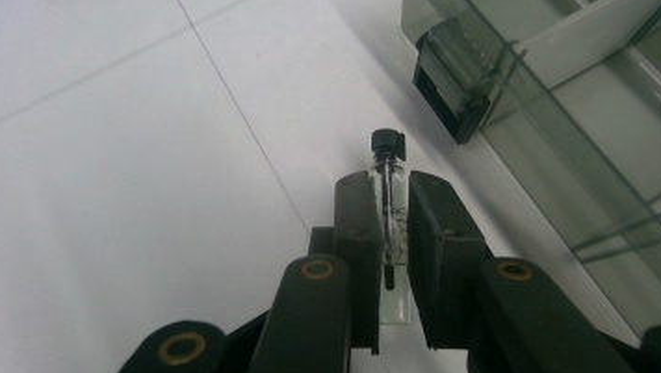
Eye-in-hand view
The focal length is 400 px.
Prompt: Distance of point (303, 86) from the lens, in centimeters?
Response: Point (303, 86) sits about 14.2 cm away.

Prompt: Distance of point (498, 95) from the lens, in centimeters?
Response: Point (498, 95) sits about 10.0 cm away.

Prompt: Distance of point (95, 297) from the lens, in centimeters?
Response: Point (95, 297) sits about 12.6 cm away.

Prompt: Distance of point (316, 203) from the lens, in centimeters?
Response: Point (316, 203) sits about 12.8 cm away.

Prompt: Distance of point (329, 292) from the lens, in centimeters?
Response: Point (329, 292) sits about 6.5 cm away.

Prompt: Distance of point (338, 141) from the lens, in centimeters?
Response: Point (338, 141) sits about 13.4 cm away.

